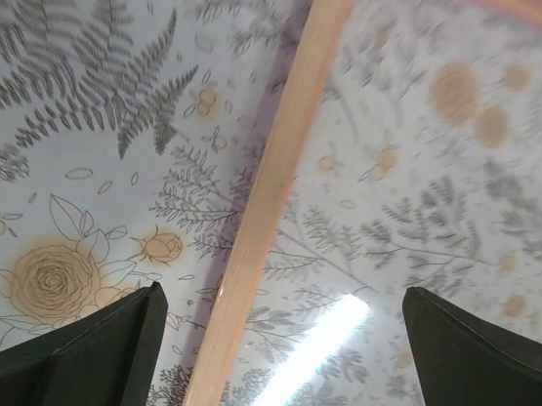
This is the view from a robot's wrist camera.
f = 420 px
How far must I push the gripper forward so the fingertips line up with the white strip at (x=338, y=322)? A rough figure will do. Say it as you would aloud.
Five centimetres
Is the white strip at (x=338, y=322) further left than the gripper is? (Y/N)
N
